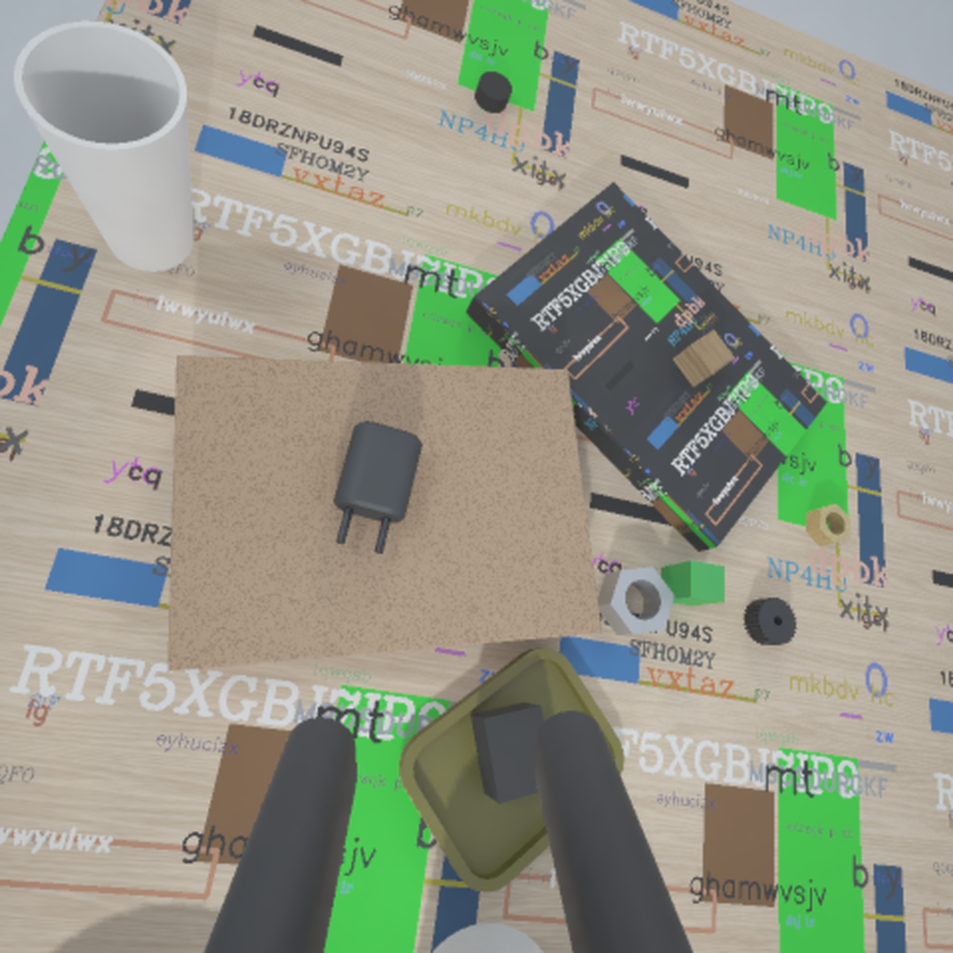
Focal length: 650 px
Which way is the cup at (116,104) from the gripper, left or right?
Left, that's it.
The nut at (650,594) within 40 centimetres of the fingers' ends?
Yes.
Compute the x-y correction (end-effector frame, no approach) needed to point the gripper at the charger at (378,477).
Shift 3.2 centimetres left and 1.0 centimetres up.
Which way is the gear at (771,622) from the fingertips, left or right, and how far?
It comes to 21.2 centimetres right.
I need to line up with the block at (507,749). How far sideways?
Should be 3.2 centimetres right.
How much more must the gripper move forward for its fingers to be level with the box at (433,568)?
21.3 centimetres ahead.
How much further along its pointing direction must the tool tip go to reach the level of the charger at (378,477)?
20.2 centimetres more.
How deep is the gear at (771,622) relative to the fingertips, in the gripper's pointing direction?
Something like 28.1 centimetres.
